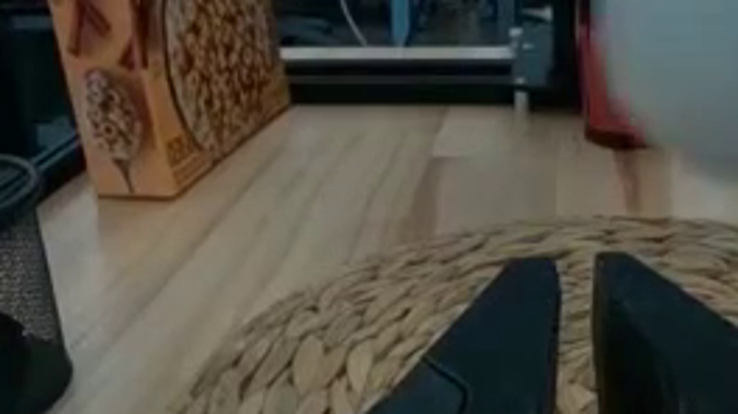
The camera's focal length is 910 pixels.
Input: Camera-to-pixel column 62, row 180 range in cm? Roughly is fine. Just the number.
Output: 68
Input: Camera-to-pixel column 635, row 317 range in cm? Roughly is fine. Just the number.
Output: 9
Input: Camera-to-pixel column 74, row 26 range in cm? Roughly is fine. Just the number.
Output: 59
